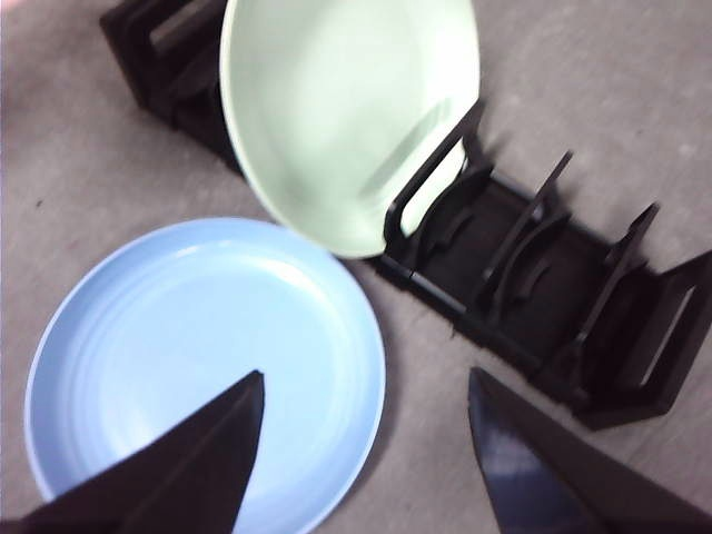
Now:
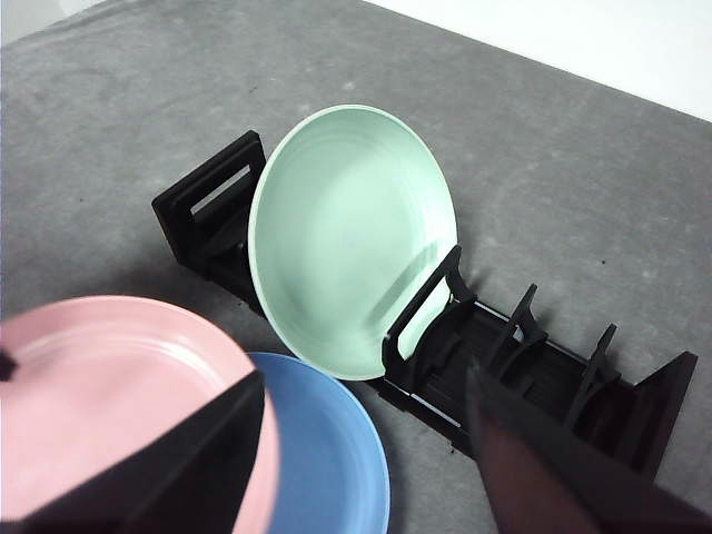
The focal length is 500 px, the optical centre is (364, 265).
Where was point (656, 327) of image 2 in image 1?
[689, 210]
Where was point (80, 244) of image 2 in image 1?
[19, 78]
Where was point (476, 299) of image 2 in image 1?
[492, 169]
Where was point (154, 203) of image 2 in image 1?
[101, 25]
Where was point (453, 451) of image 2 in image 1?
[454, 334]
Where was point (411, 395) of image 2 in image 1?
[412, 274]
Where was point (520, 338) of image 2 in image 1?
[538, 216]
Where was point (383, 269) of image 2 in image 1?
[388, 127]
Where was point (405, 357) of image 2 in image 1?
[408, 233]
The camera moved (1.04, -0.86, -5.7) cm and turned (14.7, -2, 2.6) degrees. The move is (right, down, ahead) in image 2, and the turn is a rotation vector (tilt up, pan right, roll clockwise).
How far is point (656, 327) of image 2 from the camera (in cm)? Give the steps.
In image 1: (689, 210)
Lens distortion: small
Corrected for the turn = (689, 210) rotated by (-14.7, 2, -2.6) degrees = (715, 324)
Disparity in x = 715 - 656 = 59 px
Pixels from centre = 715 - 364 = 351 px
Depth = (focal length · move right - pixels from centre · move ahead) / disparity = (500 · 1.04 - 351 · (-5.7)) / 59 = (520 - (-2000.7)) / 59 = 2520.7 / 59 = 42.7 cm
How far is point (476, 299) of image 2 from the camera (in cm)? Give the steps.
In image 1: (492, 169)
Lens distortion: small
Corrected for the turn = (492, 169) rotated by (-14.7, 2, -2.6) degrees = (507, 292)
Disparity in x = 507 - 476 = 31 px
Pixels from centre = 507 - 364 = 143 px
Depth = (focal length · move right - pixels from centre · move ahead) / disparity = (500 · 1.04 - 143 · (-5.7)) / 31 = (520 - (-815.1)) / 31 = 1335.1 / 31 = 43.1 cm
